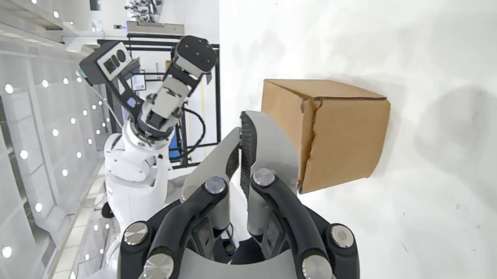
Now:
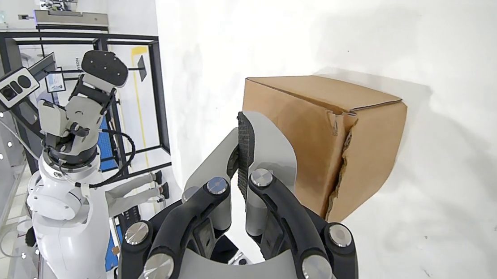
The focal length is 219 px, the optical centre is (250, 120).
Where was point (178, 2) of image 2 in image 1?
[234, 18]
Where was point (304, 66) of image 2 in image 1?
[321, 70]
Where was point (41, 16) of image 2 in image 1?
[131, 26]
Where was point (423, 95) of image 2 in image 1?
[404, 94]
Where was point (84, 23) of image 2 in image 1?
[165, 33]
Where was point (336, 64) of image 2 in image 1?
[343, 69]
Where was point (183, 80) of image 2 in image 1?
[234, 82]
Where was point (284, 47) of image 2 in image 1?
[307, 55]
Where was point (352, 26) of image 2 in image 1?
[355, 38]
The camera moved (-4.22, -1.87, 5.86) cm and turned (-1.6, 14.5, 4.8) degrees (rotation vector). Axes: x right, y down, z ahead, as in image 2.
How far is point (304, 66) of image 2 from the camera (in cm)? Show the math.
In image 1: (321, 70)
Lens distortion: small
Corrected for the turn = (321, 70) rotated by (1.6, -14.5, -4.8) degrees = (259, 63)
Disparity in x = 259 - 304 = -45 px
Pixels from centre = 259 - 250 = 9 px
Depth = (focal length * move right - pixels from centre * move ahead) / disparity = (219 * (-4.22) - 9 * 5.86) / (-45) = (-924.18 - 52.74) / (-45) = -976.92 / (-45) = 21.7 cm
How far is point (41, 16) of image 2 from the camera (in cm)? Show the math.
In image 1: (131, 26)
Lens distortion: too large to triangulate
Depth ≈ 251.9 cm
